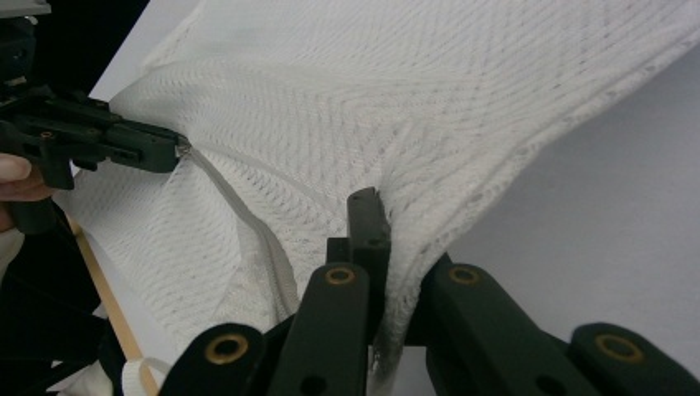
As for pixel (x=387, y=324) and pixel (x=487, y=233), the farther away is pixel (x=487, y=233).
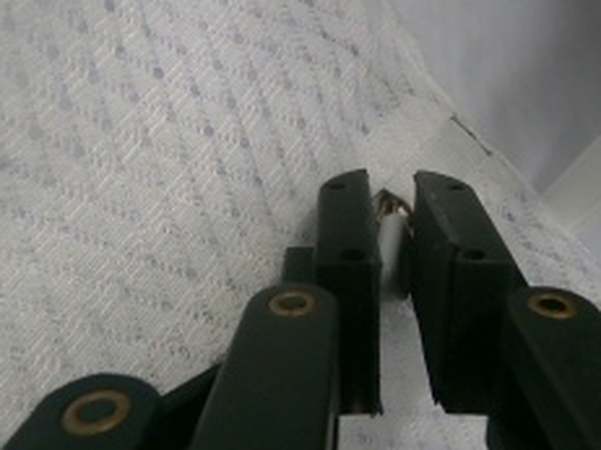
As for pixel (x=222, y=146) and pixel (x=495, y=50), the farther away is pixel (x=495, y=50).
